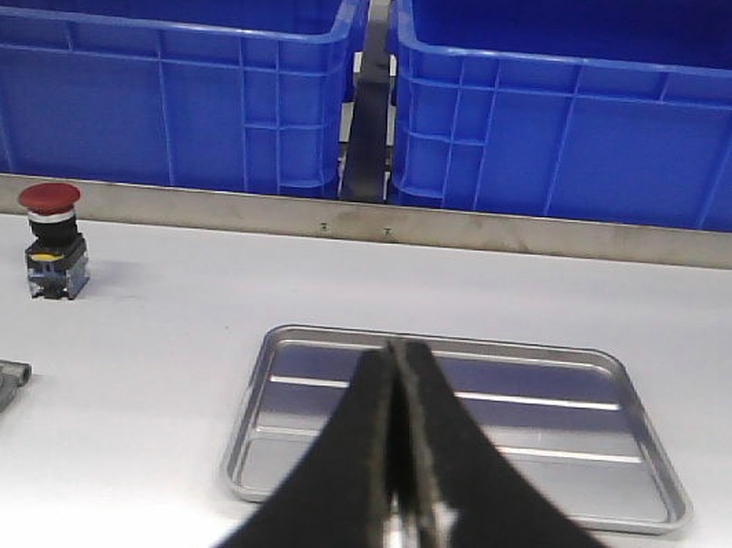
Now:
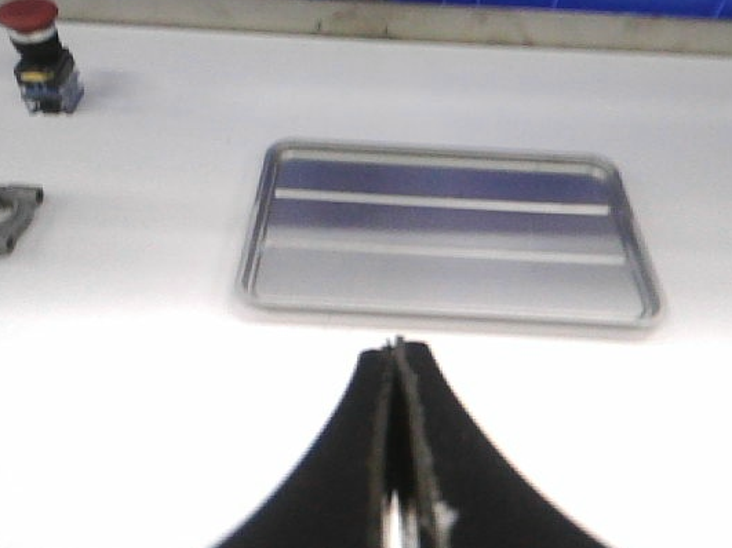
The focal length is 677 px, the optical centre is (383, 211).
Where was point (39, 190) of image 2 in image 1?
[26, 367]
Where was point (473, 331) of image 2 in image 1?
hidden
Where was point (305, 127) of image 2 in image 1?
[305, 316]
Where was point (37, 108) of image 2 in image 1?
[41, 292]
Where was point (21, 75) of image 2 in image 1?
[31, 256]
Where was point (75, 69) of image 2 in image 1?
[85, 255]
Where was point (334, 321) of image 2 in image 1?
hidden
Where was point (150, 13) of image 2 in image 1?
[164, 210]
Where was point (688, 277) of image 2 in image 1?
[710, 480]
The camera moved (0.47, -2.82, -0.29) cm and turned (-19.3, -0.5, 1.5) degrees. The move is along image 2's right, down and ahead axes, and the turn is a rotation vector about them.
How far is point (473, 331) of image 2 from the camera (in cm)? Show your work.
Same point in image 1: hidden, so can't triangulate
Depth ≈ 36.7 cm
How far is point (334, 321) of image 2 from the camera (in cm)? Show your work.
Same point in image 1: hidden, so can't triangulate
Depth ≈ 36.7 cm
